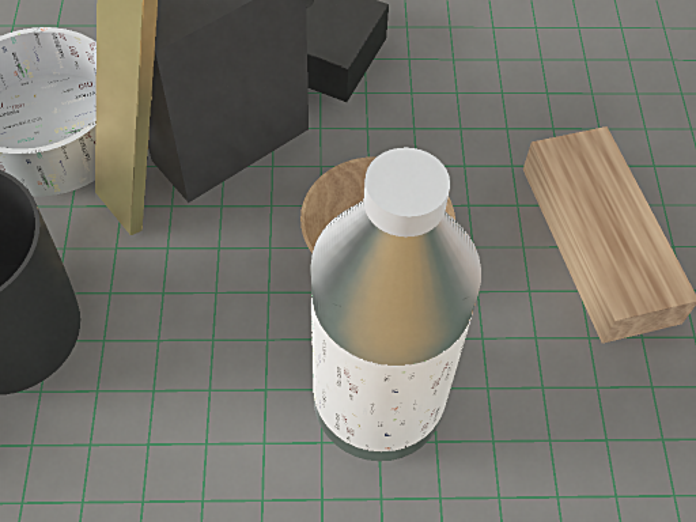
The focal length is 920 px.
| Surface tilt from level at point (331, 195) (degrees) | 55° |
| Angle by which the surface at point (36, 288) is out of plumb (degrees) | 0° |
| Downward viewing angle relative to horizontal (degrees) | 59° |
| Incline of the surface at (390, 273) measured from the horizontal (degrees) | 61° |
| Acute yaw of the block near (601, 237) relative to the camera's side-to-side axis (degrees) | 75° |
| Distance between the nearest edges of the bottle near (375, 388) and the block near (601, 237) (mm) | 95 millimetres |
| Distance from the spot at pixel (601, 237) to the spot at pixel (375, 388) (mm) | 191 millimetres |
